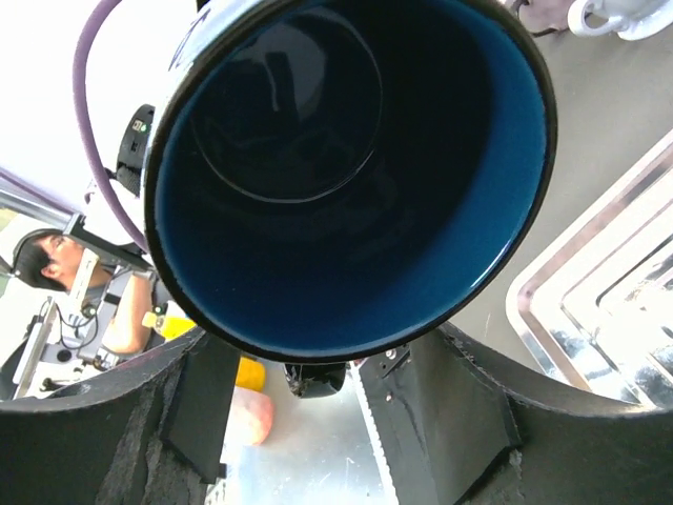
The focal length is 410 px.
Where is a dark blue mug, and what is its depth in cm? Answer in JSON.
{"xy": [349, 158], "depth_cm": 14.4}
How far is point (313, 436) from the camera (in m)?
0.59
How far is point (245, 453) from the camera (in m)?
0.74
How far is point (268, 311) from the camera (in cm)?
11.1
